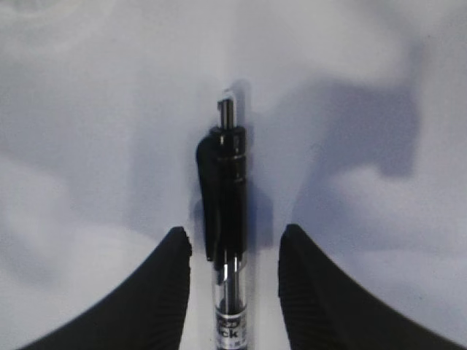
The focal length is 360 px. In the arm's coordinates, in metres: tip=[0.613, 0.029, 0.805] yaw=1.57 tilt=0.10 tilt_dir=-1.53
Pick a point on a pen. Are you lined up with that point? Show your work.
Pen: pixel (228, 189)
Going straight down, the gripper lands at: (231, 236)
Offset right in the picture ≈ -0.001 m
Offset up in the picture ≈ 0.019 m
Picture right, in the arm's axes = (cos(yaw), sin(yaw)) = (cos(1.57), sin(1.57)) = (0.001, 1.000)
Picture up, in the arm's axes = (-sin(yaw), cos(yaw)) = (-1.000, 0.001)
Move = offset right × picture right + offset up × picture up = -0.001 × (0.001, 1.000) + 0.019 × (-1.000, 0.001) = (-0.019, -0.001) m
Goal = tip + move = (0.613, 0.029) + (-0.019, -0.001) = (0.594, 0.028) m
Distance to move = √((-0.019)² + (-0.001)²) = 0.019 m
Lined up (within 0.02 m)? 0.019 < 0.02, so yes
